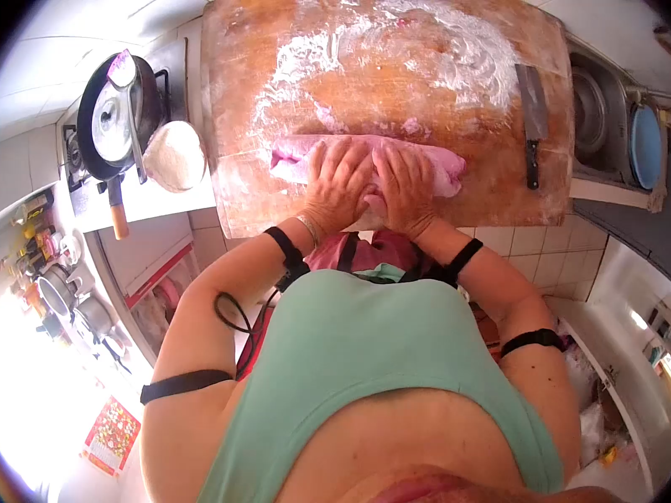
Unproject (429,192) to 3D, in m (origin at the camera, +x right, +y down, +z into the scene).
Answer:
(0.159, -0.102, 0.413)

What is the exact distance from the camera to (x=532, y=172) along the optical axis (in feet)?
1.40

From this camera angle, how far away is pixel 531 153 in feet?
1.33

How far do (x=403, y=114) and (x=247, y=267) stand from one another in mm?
381

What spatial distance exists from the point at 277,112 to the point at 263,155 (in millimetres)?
89

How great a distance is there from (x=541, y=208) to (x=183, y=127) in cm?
83.4

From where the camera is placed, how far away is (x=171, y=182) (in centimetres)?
48.3

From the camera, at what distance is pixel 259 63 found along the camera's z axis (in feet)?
1.27

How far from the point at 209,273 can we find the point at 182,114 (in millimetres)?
441

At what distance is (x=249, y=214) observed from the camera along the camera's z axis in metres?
0.53

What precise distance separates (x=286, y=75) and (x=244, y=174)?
0.22 metres

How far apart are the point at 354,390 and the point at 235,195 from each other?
1.532ft

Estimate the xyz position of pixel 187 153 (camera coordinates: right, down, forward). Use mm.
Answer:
(-335, -221, 481)

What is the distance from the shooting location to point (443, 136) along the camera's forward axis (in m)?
0.43

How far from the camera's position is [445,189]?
1.376 ft

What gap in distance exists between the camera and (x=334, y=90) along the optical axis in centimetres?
41.3

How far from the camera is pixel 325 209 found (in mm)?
429

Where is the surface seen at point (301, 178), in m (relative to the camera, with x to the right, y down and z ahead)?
(-0.059, -0.126, 0.431)
